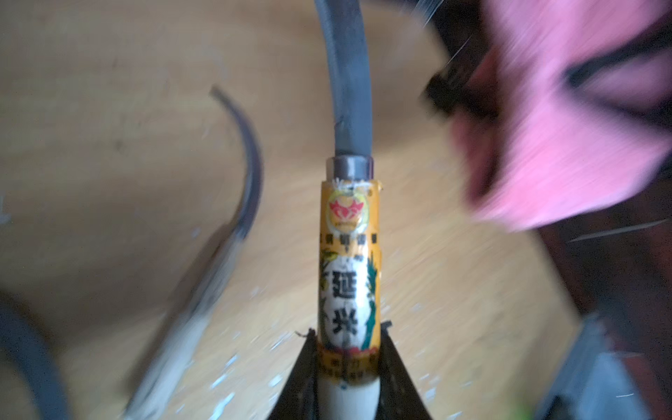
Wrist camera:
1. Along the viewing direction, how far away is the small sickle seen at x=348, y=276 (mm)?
72
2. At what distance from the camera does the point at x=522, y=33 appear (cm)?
12.2
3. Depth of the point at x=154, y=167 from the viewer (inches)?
8.5
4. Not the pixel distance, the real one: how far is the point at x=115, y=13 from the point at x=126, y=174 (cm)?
17.0
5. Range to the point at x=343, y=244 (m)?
0.072
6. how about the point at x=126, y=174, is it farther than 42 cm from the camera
No.
